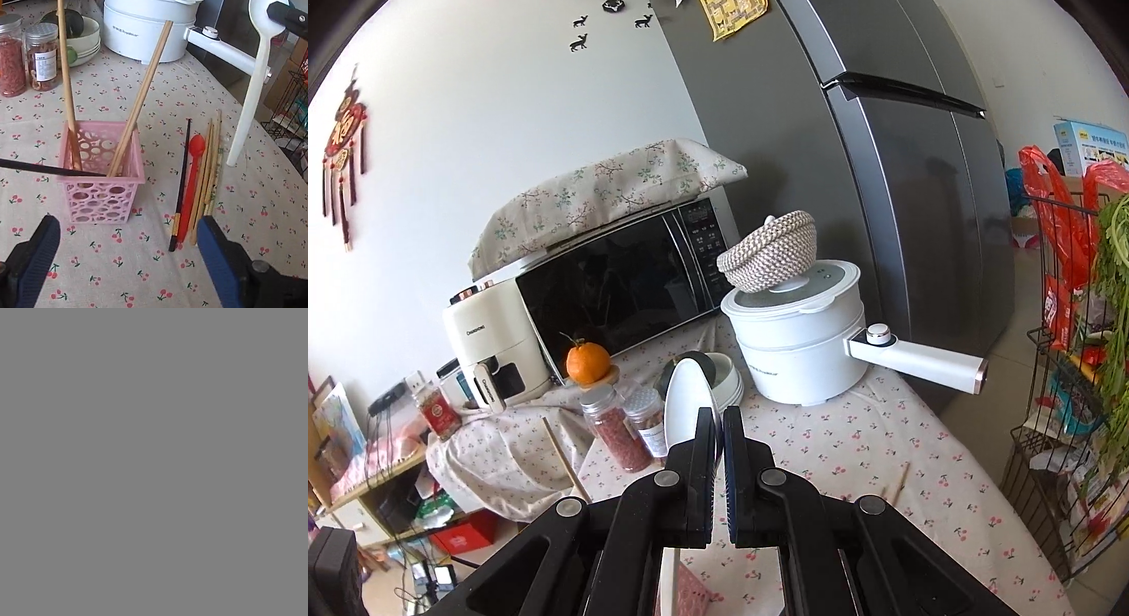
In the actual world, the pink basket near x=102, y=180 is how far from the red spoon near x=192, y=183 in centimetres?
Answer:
~16.9 centimeters
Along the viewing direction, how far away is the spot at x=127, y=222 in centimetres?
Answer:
~27.7 centimeters
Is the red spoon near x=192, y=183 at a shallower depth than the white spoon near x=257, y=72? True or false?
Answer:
false
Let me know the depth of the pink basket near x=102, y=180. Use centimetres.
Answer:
~19.2 centimeters
